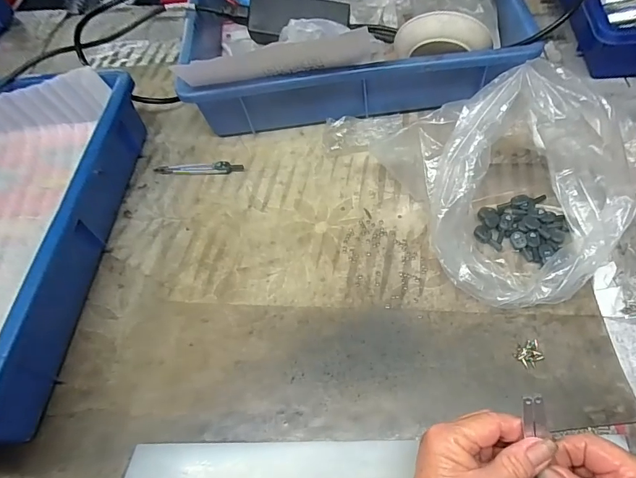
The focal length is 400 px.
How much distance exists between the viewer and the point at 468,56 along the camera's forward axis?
0.469m

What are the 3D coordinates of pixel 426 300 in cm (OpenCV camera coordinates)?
(11.0, 6.3, 38.6)

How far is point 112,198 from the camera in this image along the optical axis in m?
0.502

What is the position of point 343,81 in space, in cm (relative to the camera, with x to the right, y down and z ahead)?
(3.4, -18.2, 49.9)

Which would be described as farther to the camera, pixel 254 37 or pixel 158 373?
pixel 254 37

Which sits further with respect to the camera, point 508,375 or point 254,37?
point 254,37

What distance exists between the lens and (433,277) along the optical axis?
1.312ft

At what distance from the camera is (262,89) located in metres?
0.499

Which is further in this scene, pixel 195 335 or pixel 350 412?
pixel 195 335

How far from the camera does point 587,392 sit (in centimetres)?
30.4

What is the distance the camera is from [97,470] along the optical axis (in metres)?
0.346

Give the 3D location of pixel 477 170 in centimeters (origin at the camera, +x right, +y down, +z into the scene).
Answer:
(15.3, -6.4, 37.3)

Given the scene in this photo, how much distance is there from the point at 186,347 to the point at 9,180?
1.077 feet

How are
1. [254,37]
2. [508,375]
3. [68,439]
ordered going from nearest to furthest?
1. [508,375]
2. [68,439]
3. [254,37]

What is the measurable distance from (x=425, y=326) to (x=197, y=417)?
0.222m

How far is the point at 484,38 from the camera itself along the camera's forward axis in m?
0.457

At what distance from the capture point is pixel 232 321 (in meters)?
0.410

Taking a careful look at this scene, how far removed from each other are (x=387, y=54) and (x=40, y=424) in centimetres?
55.8

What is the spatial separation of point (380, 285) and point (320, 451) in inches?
6.61

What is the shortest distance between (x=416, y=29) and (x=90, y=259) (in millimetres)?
434

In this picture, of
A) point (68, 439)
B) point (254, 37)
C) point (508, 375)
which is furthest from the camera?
point (254, 37)

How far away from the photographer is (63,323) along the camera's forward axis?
405 mm

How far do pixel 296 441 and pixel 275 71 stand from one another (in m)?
0.394
